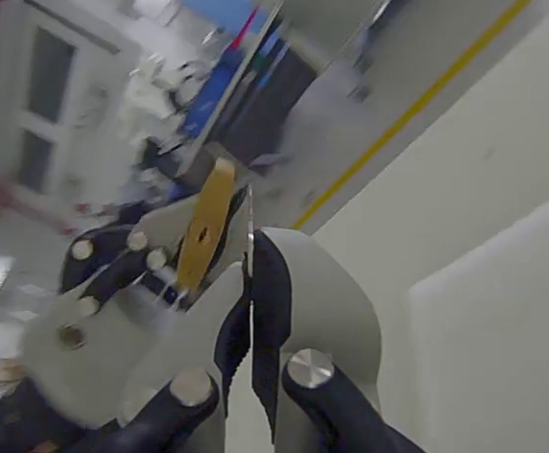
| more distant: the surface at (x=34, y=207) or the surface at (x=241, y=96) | The surface at (x=34, y=207). |
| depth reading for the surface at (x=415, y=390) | 0.3 metres. |
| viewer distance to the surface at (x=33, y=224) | 5.9 metres. |
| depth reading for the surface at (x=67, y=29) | 4.8 metres. |
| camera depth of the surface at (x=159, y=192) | 4.6 metres. |
